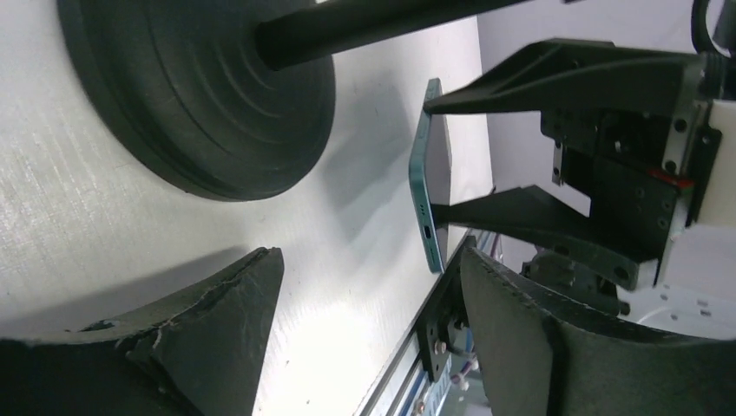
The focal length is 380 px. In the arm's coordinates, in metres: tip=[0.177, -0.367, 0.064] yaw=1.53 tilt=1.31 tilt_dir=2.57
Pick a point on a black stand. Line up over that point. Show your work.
Black stand: pixel (220, 120)
Going straight down, the gripper lands at: (271, 256)
Gap right in the image ≈ -0.045 m
Gap up in the image ≈ 0.048 m
Image right, in the arm's axes = (cos(yaw), sin(yaw)) = (cos(1.53), sin(1.53)) = (0.041, 0.999)
Image up, in the arm's axes = (-sin(yaw), cos(yaw)) = (-0.999, 0.041)
Move = gap right × image right + gap up × image up = -0.045 × (0.041, 0.999) + 0.048 × (-0.999, 0.041) = (-0.050, -0.043) m
Goal = tip + move = (0.177, -0.367) + (-0.050, -0.043) = (0.127, -0.410) m
Length of the move = √((-0.050)² + (-0.043)²) = 0.066 m
Lined up to begin with (within 0.02 m)? 0.066 ≥ 0.02, so no
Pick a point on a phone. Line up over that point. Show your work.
Phone: pixel (430, 159)
Going straight down, the gripper lands at: (271, 256)
Gap right in the image ≈ 0.054 m
Gap up in the image ≈ 0.051 m
Image right, in the arm's axes = (cos(yaw), sin(yaw)) = (cos(1.53), sin(1.53)) = (0.041, 0.999)
Image up, in the arm's axes = (-sin(yaw), cos(yaw)) = (-0.999, 0.041)
Move = gap right × image right + gap up × image up = 0.054 × (0.041, 0.999) + 0.051 × (-0.999, 0.041) = (-0.049, 0.056) m
Goal = tip + move = (0.177, -0.367) + (-0.049, 0.056) = (0.128, -0.311) m
Length of the move = √((-0.049)² + 0.056²) = 0.074 m
Lined up to begin with (within 0.02 m)? 0.074 ≥ 0.02, so no
